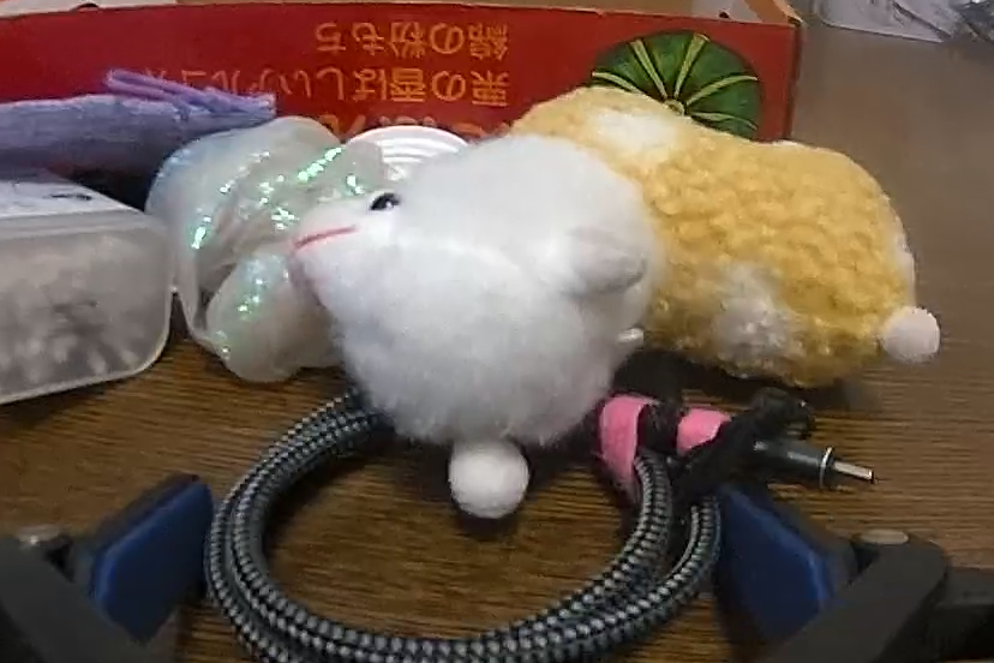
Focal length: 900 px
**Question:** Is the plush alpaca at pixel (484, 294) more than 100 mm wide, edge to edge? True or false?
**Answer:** false

